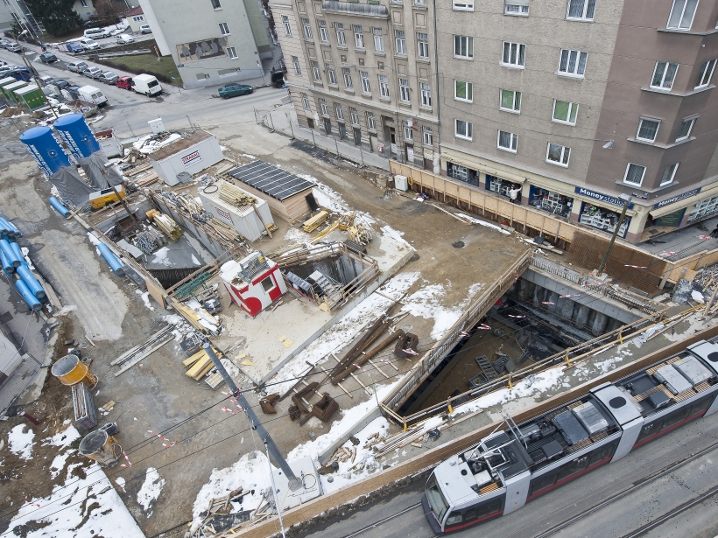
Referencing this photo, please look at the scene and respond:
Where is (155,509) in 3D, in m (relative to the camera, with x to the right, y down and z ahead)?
(-9.33, 11.15, 20.83)

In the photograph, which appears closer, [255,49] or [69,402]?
[69,402]

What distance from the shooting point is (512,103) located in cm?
2920

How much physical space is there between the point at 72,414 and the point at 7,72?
73155 mm

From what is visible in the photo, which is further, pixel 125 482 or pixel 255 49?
pixel 255 49

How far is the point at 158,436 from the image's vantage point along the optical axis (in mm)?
23627

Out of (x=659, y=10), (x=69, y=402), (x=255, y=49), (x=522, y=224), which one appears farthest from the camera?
(x=255, y=49)

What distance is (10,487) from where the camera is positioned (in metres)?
23.0

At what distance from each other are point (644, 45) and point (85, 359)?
36959 mm

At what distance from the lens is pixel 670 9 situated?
2063 cm

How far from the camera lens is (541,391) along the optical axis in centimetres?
2210

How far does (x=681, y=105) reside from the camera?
22602 millimetres

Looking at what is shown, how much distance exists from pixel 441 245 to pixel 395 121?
43.7 ft

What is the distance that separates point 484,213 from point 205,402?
23234mm

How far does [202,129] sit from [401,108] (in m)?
27.1

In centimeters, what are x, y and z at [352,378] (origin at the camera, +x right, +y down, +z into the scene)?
(-29, 604, 2408)

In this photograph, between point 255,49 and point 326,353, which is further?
point 255,49

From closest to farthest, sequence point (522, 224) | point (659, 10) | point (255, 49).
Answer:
point (659, 10)
point (522, 224)
point (255, 49)

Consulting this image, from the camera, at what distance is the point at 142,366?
2731 centimetres

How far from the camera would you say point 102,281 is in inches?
1335

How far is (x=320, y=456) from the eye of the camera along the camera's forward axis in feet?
68.2

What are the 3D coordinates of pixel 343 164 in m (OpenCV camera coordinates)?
(-1.33, -9.96, 42.24)

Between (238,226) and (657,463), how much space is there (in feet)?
98.2
